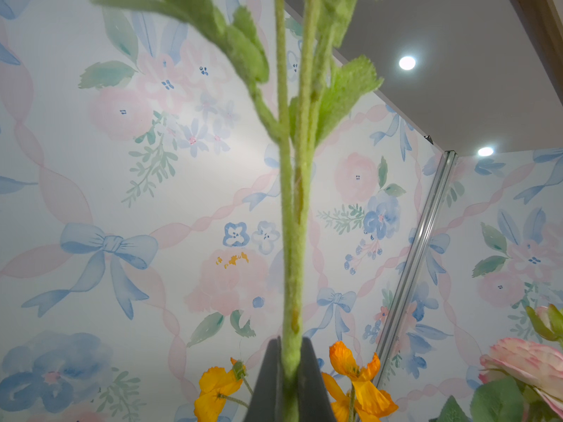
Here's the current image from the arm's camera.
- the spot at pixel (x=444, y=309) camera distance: 26.1 inches
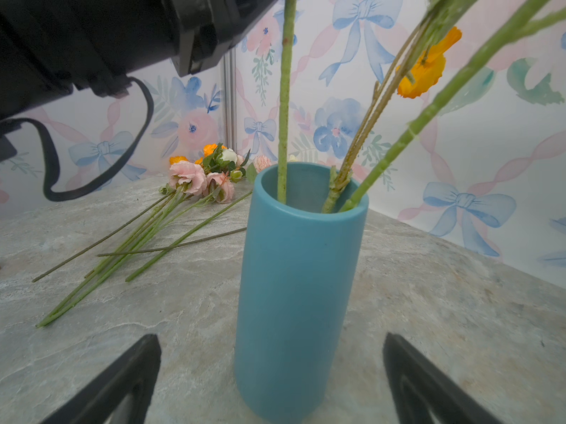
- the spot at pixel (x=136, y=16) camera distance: 3.8 inches
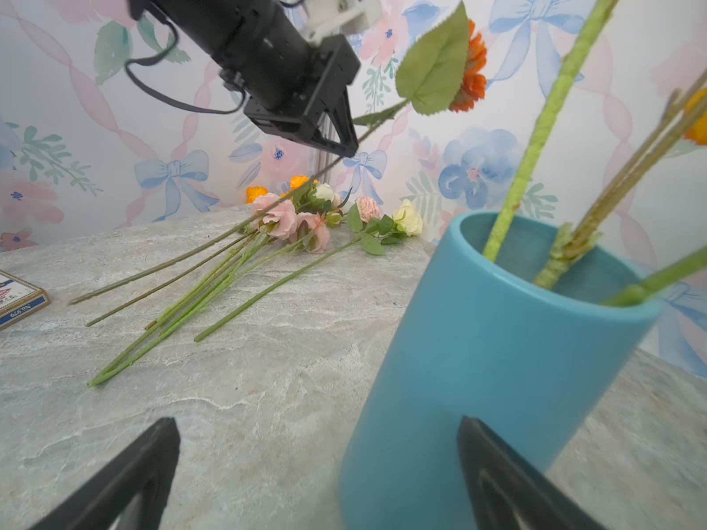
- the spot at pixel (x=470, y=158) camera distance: 23.0 inches
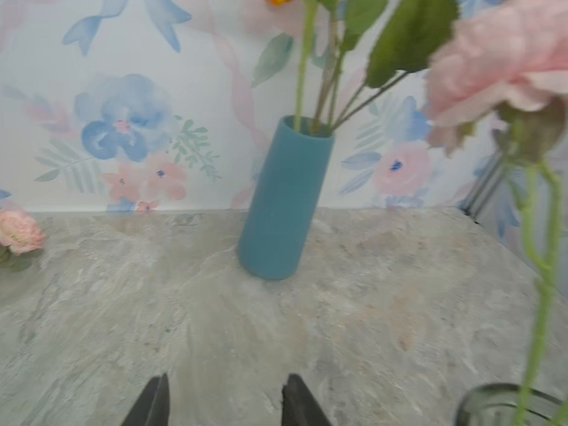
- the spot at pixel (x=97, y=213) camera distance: 20.1 inches
